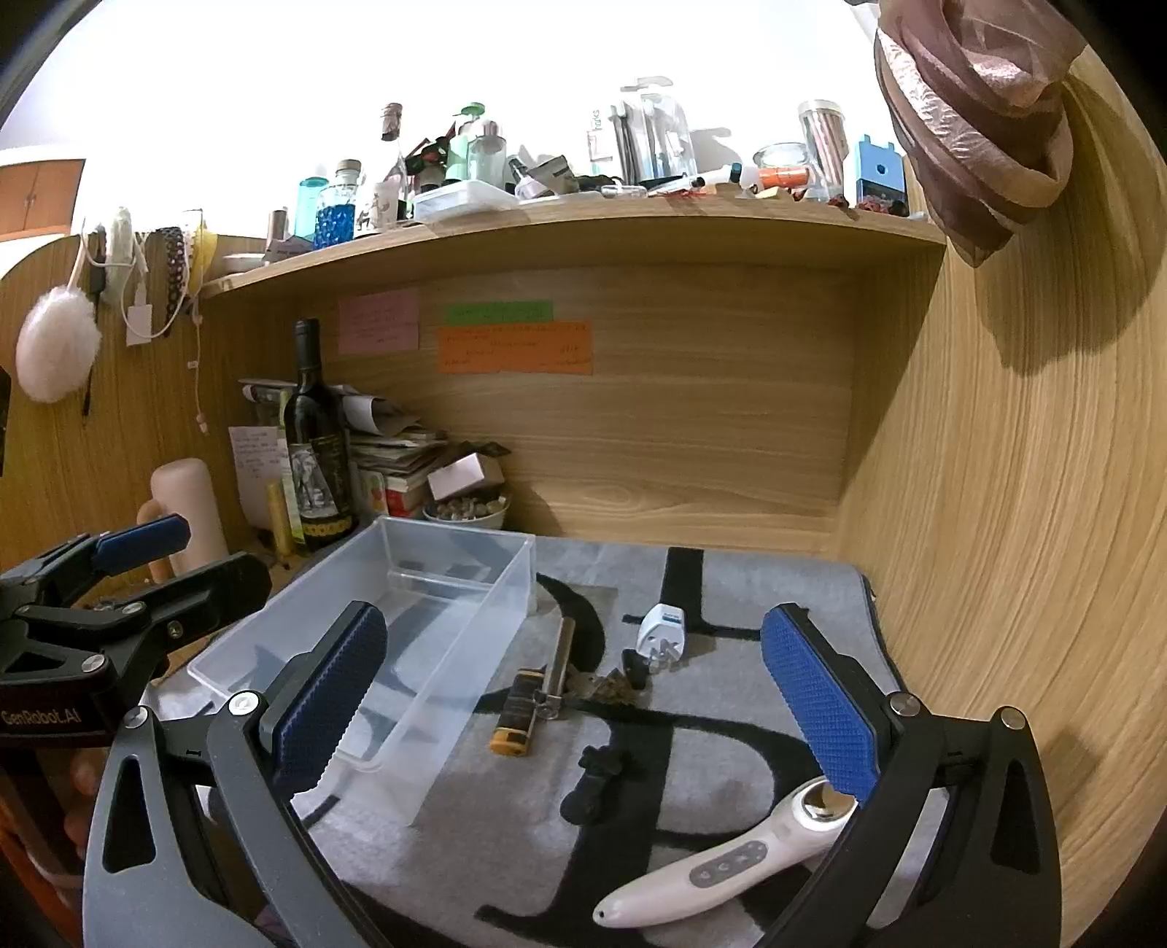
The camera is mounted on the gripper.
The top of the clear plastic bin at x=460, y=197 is 14.1 in above the work surface.
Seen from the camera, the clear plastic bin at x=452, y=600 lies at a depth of 16.5 in.
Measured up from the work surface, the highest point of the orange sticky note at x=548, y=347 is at 9.6 in.
